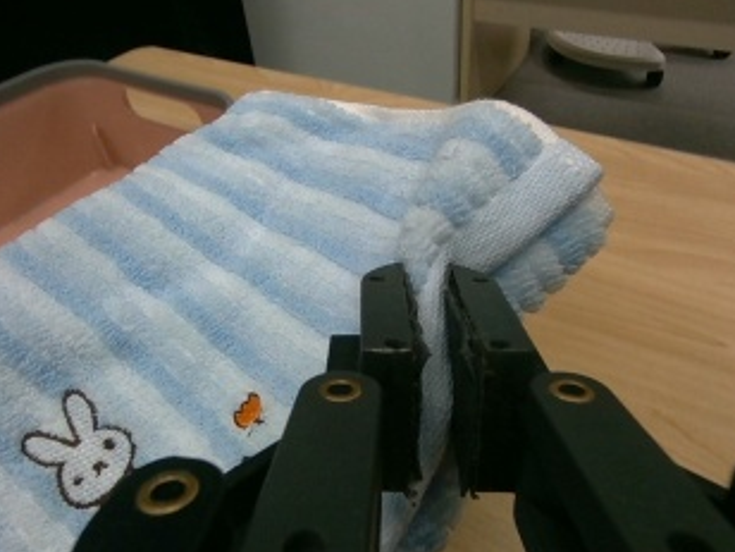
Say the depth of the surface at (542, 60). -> around 181.1 cm
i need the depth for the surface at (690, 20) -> around 110.6 cm
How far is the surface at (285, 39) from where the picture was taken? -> around 161.2 cm
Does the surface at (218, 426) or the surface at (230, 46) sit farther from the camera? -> the surface at (230, 46)
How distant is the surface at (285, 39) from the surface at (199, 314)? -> around 166.9 cm
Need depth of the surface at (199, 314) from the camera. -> around 13.4 cm
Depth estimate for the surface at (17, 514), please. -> around 10.0 cm
